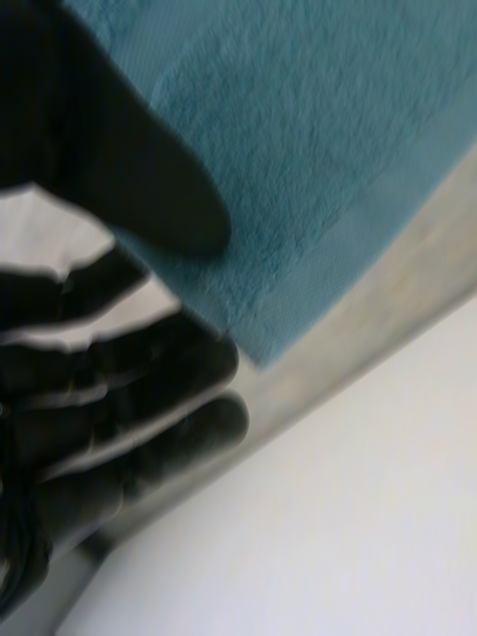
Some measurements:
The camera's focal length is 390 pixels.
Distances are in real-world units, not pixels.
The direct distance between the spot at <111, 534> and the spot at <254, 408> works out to 0.671 m.
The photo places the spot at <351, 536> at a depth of 0.347 m.
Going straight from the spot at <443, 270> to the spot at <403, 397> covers 0.194 m.
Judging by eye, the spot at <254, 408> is 0.765 m from the camera.
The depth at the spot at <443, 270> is 0.542 m.
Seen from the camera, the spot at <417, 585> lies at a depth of 0.255 m.
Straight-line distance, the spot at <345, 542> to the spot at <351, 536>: 0.008 m.
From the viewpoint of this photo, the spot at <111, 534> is 1.094 m away.
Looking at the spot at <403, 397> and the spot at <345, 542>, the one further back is the spot at <403, 397>.
